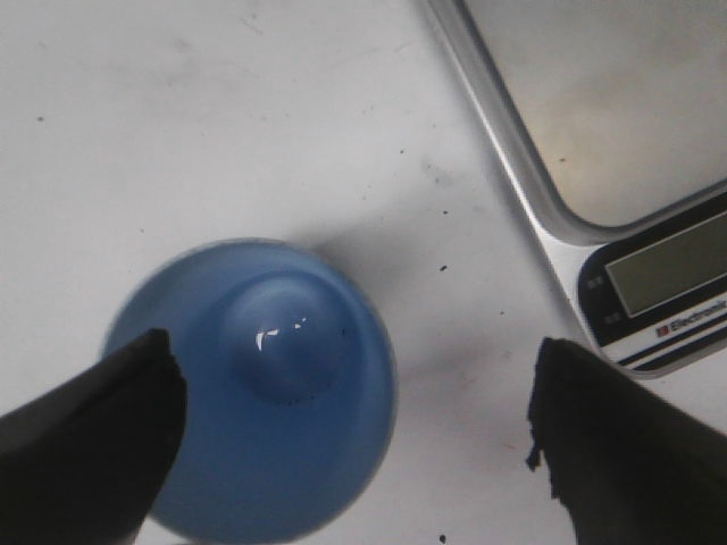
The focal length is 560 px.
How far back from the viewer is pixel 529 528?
21.8 cm

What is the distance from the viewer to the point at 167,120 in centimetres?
22.4

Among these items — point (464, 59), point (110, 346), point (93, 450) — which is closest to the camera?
point (93, 450)

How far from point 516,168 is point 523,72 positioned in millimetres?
33

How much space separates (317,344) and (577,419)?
13.1cm

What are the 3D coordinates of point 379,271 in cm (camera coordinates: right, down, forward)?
(0.6, 1.0, 22.2)

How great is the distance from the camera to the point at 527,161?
0.195 metres

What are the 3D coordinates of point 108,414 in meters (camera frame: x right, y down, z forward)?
(-0.037, 0.024, 0.082)

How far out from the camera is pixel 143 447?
93 millimetres

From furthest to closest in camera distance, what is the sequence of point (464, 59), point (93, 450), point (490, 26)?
1. point (464, 59)
2. point (490, 26)
3. point (93, 450)

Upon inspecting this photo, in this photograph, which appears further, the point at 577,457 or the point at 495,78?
the point at 495,78

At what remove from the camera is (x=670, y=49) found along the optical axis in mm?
189

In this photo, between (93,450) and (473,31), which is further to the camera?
(473,31)

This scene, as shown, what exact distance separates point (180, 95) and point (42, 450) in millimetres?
182

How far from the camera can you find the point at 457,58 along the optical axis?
0.710 ft

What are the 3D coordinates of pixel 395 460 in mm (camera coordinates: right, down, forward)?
(12, 83, 219)

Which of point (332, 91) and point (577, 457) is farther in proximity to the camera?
point (332, 91)

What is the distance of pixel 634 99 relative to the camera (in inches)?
7.44

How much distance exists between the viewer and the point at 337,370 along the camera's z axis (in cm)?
21.1

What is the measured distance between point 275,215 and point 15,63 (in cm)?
12.1

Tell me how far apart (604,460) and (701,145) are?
0.145 metres

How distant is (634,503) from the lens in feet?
0.255

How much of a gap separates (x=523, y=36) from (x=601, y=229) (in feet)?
0.232
